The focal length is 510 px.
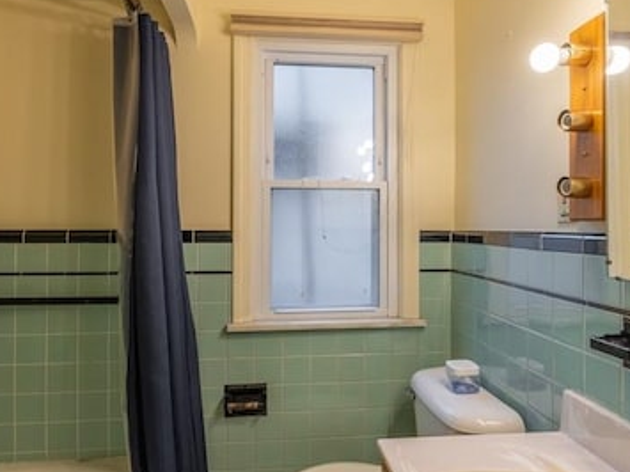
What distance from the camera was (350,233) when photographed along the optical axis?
215 cm

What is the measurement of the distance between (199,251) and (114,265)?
35 centimetres

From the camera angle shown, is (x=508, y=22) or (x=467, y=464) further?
(x=508, y=22)

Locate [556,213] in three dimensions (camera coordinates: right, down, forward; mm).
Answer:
(652, -59, 1331)

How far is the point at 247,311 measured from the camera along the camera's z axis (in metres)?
2.04

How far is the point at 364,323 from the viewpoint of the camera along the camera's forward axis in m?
2.05

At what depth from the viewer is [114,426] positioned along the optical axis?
2.06 m

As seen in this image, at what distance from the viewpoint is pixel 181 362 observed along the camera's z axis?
5.50 feet

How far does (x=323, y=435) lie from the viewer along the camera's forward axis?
2049 mm

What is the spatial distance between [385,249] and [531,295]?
30.3 inches

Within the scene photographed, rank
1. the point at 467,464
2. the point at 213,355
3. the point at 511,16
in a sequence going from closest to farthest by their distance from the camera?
the point at 467,464 < the point at 511,16 < the point at 213,355

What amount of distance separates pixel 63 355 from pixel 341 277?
114 cm

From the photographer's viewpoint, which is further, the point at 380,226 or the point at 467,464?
the point at 380,226

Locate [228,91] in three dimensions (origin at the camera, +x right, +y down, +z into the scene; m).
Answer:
(-0.34, -0.57, 2.03)

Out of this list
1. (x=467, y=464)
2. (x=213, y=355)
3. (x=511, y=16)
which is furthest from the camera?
(x=213, y=355)

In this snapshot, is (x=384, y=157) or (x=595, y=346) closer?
(x=595, y=346)

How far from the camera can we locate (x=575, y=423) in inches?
46.4

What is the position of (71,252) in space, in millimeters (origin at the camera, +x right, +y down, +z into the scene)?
(-940, 67, 2041)

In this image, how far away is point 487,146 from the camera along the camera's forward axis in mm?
1780

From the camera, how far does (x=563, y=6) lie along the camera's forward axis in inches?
51.4

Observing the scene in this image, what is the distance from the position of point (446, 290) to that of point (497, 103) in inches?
31.3

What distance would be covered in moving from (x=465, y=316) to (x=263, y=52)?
52.3 inches

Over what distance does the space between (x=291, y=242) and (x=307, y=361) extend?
19.2 inches
